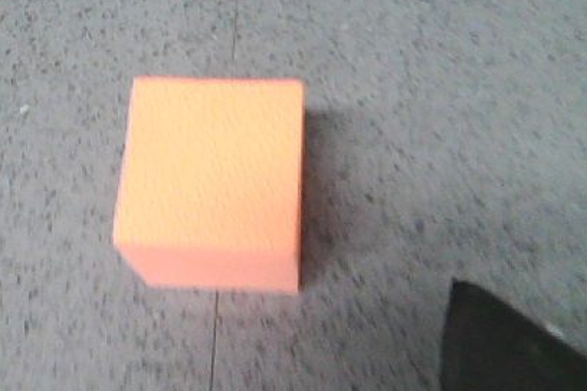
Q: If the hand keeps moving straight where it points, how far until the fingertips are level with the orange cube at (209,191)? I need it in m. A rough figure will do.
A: Approx. 0.11m.
